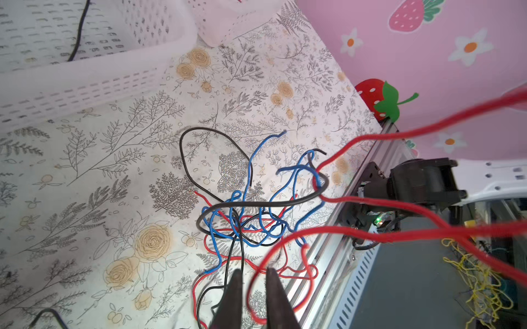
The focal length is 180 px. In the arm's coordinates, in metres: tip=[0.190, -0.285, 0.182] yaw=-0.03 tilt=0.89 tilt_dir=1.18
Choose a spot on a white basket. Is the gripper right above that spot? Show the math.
White basket: pixel (134, 32)
Where the gripper would land: (254, 279)
Gap right in the image ≈ -0.123 m
Gap up in the image ≈ 0.281 m
Image right, in the arm's axes = (cos(yaw), sin(yaw)) = (cos(-0.03), sin(-0.03)) = (1.000, -0.030)
Image up, in the arm's axes = (-sin(yaw), cos(yaw)) = (0.030, 1.000)
Move = gap right * image right + gap up * image up = -0.123 * (1.000, -0.030) + 0.281 * (0.030, 1.000) = (-0.115, 0.285) m
Goal = tip + move = (0.190, -0.285) + (-0.115, 0.285) = (0.075, 0.000) m
Distance to move = sqrt((-0.115)^2 + 0.285^2) = 0.307 m
Lined up (within 0.02 m)? 0.307 >= 0.02, so no
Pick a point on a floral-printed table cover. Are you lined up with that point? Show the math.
Floral-printed table cover: pixel (105, 256)
Where the gripper would land: (254, 279)
Gap right in the image ≈ -0.103 m
Gap up in the image ≈ 0.005 m
Image right, in the arm's axes = (cos(yaw), sin(yaw)) = (cos(-0.03), sin(-0.03)) = (1.000, -0.030)
Image up, in the arm's axes = (-sin(yaw), cos(yaw)) = (0.030, 1.000)
Move = gap right * image right + gap up * image up = -0.103 * (1.000, -0.030) + 0.005 * (0.030, 1.000) = (-0.103, 0.008) m
Goal = tip + move = (0.190, -0.285) + (-0.103, 0.008) = (0.087, -0.277) m
Distance to move = sqrt((-0.103)^2 + 0.008^2) = 0.103 m
Lined up (within 0.02 m)? 0.103 >= 0.02, so no
